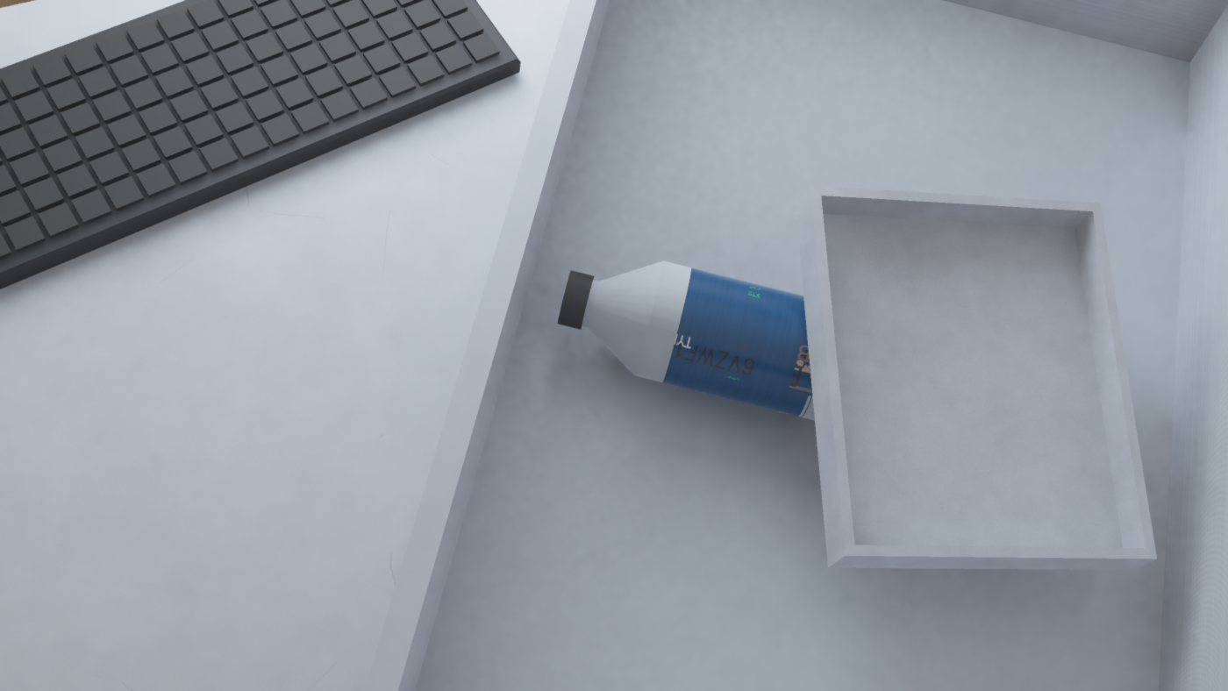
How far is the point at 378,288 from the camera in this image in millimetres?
961

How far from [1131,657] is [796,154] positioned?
34.9 centimetres

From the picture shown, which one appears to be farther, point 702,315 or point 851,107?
point 851,107

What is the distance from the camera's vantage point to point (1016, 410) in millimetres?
908

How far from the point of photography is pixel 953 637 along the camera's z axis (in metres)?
0.899

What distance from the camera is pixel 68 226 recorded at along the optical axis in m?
0.936

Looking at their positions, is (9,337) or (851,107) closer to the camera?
(9,337)

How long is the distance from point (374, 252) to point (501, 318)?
17.5 centimetres

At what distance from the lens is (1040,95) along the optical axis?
108.8cm

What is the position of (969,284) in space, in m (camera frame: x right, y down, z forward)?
(0.191, -0.033, 0.929)

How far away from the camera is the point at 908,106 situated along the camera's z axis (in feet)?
3.511

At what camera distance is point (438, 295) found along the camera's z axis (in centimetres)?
96.4

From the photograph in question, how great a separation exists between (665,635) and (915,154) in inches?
13.88

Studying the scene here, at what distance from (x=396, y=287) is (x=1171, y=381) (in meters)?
0.447

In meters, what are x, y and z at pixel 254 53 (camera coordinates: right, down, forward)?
(-0.210, -0.171, 1.009)

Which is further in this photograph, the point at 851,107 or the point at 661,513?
the point at 851,107

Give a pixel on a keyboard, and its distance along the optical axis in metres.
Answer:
(214,108), 0.987 metres

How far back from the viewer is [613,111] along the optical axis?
3.409 feet
